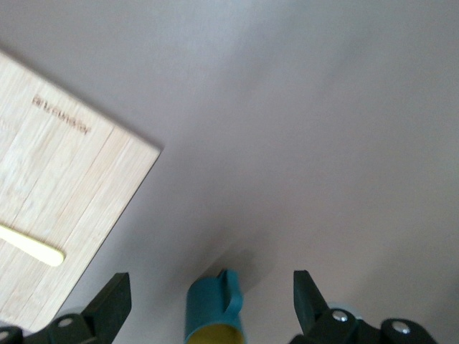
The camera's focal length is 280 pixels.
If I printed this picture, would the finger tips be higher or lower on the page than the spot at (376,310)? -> higher
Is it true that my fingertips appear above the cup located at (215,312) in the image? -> yes
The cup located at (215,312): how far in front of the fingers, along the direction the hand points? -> 16.1 cm
